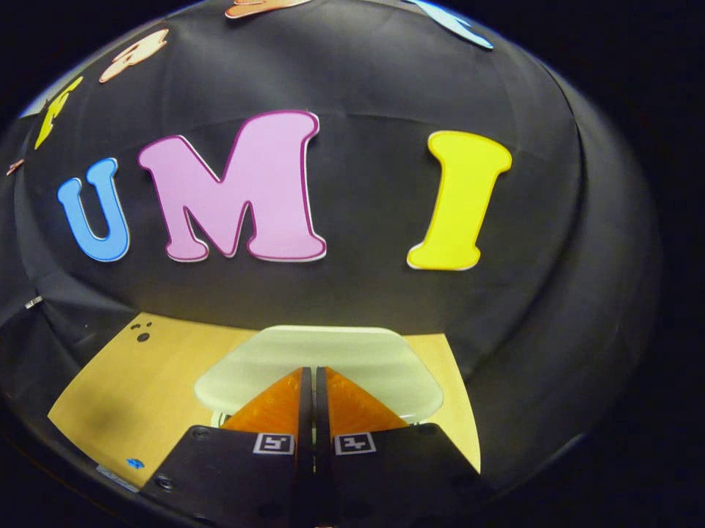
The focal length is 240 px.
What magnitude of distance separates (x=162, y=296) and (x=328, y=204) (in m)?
0.55

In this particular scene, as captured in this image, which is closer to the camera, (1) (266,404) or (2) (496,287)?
(1) (266,404)

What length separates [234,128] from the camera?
273 millimetres

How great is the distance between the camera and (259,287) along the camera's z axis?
1.553 feet

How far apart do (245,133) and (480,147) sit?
1.200 ft

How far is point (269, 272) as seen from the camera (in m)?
0.44

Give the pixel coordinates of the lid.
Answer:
(318, 359)

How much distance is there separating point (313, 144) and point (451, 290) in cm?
41.1

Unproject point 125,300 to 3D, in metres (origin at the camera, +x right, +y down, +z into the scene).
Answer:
(-0.773, 0.138, 0.526)

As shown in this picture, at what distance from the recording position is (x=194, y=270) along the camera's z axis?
1.432 ft

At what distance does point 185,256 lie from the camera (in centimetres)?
40.3

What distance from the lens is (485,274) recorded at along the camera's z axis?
1.466 ft

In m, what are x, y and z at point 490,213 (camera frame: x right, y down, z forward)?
(0.252, -0.102, 0.364)

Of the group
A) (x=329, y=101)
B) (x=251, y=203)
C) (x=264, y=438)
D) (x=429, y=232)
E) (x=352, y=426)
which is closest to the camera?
(x=264, y=438)

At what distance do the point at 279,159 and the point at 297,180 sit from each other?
4.7 centimetres

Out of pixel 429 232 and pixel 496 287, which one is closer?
pixel 429 232

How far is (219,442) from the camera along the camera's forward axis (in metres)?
0.05

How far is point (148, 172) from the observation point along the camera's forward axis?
0.28m
